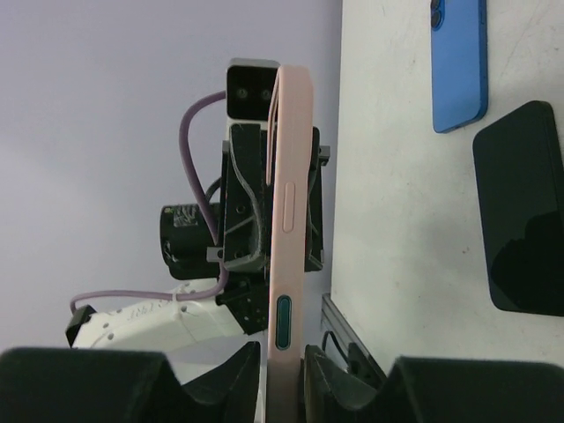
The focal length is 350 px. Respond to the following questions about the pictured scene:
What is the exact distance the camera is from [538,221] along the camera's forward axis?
226 millimetres

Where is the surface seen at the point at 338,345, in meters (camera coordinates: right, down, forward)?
(0.096, 0.222, 0.568)

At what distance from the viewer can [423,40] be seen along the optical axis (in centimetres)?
36.7

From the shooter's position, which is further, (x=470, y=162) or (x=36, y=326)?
(x=36, y=326)

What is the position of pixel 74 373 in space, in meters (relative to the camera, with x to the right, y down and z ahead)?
(-0.023, 0.018, 0.038)

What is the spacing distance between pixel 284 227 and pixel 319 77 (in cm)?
63.4

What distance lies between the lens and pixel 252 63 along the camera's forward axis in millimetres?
242

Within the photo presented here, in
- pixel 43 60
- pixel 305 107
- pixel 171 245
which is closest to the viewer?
pixel 305 107

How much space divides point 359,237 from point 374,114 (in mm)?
205

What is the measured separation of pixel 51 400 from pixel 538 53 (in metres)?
0.305

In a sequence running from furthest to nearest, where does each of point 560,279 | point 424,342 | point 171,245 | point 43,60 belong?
point 43,60 > point 424,342 > point 171,245 > point 560,279

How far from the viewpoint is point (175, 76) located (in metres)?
0.656

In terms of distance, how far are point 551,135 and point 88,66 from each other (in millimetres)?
701

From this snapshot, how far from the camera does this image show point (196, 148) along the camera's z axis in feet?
2.154

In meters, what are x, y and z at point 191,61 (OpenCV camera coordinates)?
(-0.168, -0.283, 0.655)

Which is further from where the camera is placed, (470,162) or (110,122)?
(110,122)

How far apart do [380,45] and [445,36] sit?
167 millimetres

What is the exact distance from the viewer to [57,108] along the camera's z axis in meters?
0.631

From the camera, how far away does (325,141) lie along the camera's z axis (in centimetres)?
70.8

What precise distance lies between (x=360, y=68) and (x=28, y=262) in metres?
0.716

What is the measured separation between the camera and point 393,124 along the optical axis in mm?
447

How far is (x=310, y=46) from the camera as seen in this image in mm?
676

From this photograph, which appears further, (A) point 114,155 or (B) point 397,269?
(A) point 114,155
